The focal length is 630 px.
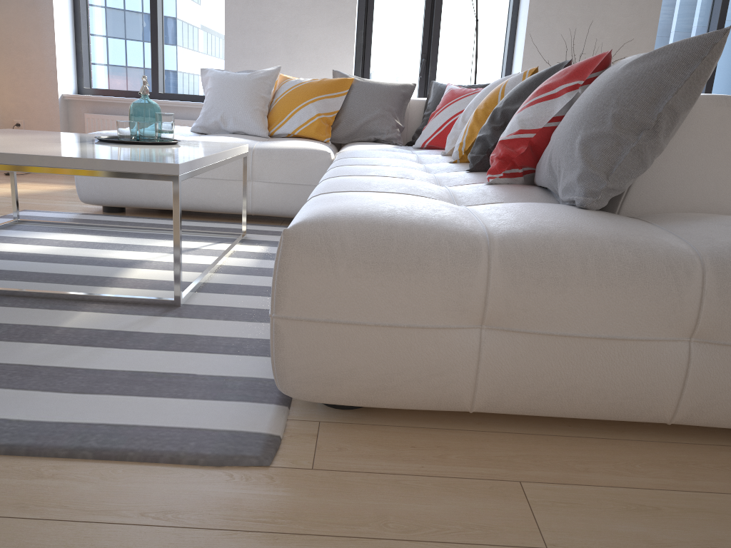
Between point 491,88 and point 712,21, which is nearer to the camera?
point 491,88

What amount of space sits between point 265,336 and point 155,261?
915 millimetres

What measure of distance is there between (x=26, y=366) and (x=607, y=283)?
1.28m

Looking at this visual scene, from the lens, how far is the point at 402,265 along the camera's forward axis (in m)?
1.19

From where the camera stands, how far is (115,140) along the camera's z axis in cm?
243

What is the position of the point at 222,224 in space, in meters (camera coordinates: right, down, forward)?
(-0.74, -0.26, 3.26)

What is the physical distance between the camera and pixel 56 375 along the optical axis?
55.8 inches

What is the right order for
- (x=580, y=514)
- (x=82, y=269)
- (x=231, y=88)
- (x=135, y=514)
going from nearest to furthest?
(x=135, y=514) < (x=580, y=514) < (x=82, y=269) < (x=231, y=88)

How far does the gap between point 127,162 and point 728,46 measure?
5.33 metres

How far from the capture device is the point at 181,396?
1357 mm

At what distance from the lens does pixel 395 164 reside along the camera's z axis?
2519 mm

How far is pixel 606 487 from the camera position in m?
1.14

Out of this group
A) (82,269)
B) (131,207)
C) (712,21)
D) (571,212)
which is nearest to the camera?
(571,212)

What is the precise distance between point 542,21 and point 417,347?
4.32 meters

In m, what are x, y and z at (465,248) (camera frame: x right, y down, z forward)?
(0.19, -0.05, 1.21)

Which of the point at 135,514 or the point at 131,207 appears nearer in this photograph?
the point at 135,514

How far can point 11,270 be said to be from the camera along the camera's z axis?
7.21ft

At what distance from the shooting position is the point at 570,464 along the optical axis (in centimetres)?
121

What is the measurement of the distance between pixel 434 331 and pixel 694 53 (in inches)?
33.9

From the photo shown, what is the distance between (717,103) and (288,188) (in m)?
2.13

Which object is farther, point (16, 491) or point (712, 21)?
point (712, 21)

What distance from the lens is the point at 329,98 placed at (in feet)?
12.6

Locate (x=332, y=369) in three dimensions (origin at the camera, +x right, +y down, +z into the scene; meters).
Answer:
(-0.07, 0.19, 1.25)
